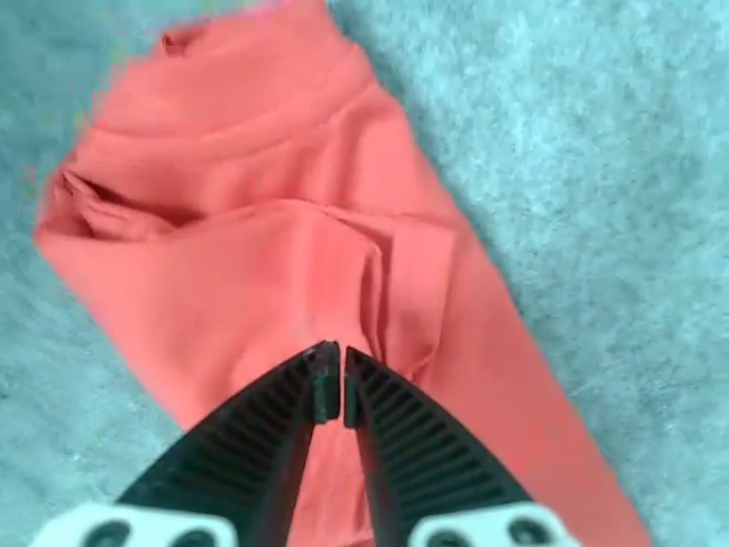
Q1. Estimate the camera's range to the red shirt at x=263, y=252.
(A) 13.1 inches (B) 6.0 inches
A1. B

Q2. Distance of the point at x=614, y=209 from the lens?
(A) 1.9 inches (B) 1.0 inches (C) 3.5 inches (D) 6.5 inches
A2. D

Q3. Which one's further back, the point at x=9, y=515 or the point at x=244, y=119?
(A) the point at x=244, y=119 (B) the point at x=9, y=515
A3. B

